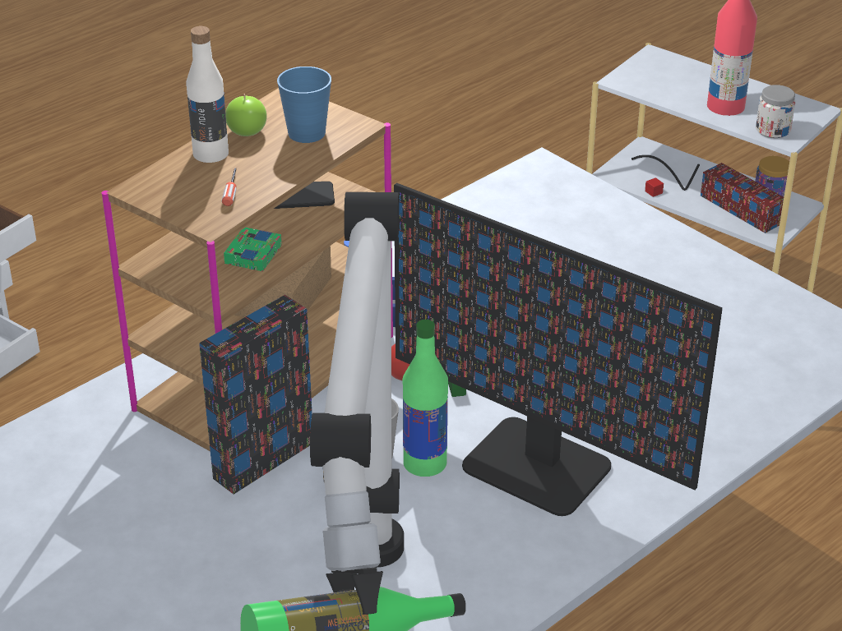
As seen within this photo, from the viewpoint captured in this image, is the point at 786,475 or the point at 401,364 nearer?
the point at 401,364

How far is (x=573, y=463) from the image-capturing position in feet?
9.44

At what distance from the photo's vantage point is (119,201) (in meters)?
2.71

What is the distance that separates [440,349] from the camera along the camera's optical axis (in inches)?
112.85

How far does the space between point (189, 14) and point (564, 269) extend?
3.67 meters

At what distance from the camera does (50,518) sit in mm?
2782

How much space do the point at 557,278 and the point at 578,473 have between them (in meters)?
0.41

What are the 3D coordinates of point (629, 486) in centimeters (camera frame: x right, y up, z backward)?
(35.6, -29.3, -284.5)

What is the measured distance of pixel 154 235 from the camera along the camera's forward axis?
4871 mm

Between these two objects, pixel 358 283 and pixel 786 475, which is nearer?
pixel 358 283

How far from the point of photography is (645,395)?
2.64 m

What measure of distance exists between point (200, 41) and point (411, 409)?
27.33 inches

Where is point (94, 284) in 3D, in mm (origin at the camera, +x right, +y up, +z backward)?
(-915, 87, -4679)

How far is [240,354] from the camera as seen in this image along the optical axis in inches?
105.39

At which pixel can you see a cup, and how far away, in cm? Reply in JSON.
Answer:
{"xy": [305, 102], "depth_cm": 277.9}

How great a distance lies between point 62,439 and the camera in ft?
9.64

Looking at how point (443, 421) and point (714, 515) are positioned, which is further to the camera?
point (714, 515)

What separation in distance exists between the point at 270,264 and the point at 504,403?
46.3cm
